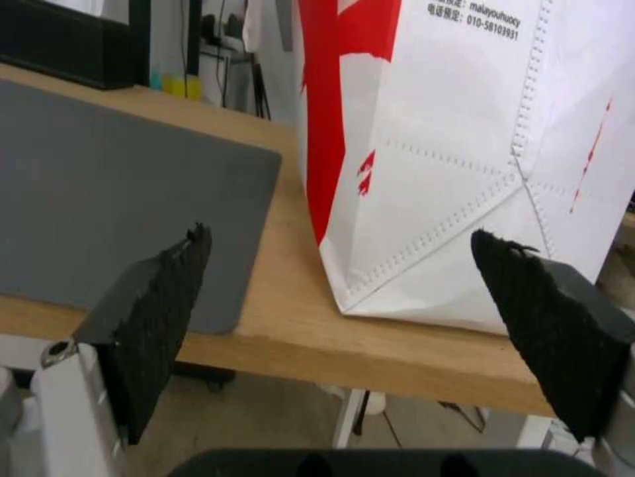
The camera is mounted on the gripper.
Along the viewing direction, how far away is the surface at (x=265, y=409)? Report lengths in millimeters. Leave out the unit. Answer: 1171
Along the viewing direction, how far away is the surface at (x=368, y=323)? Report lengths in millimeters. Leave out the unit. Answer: 231
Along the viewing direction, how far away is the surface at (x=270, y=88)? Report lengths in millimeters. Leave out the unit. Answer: 2654
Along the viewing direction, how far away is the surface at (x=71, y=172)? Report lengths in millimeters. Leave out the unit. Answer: 312
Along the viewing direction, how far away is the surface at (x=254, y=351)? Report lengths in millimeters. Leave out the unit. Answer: 199
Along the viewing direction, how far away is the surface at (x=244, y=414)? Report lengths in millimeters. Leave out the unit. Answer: 1134
